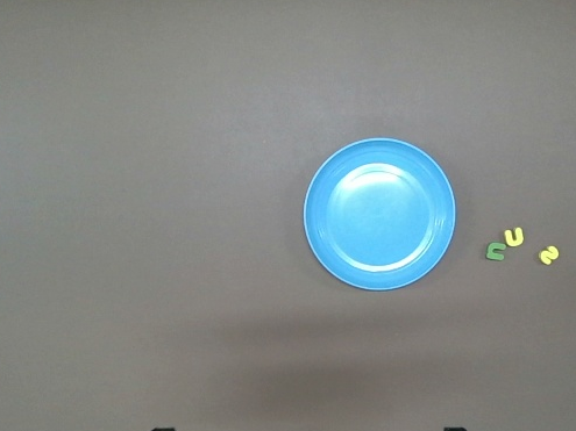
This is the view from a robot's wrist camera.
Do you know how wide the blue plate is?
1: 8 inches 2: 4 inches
1

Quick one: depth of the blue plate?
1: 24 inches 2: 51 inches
1

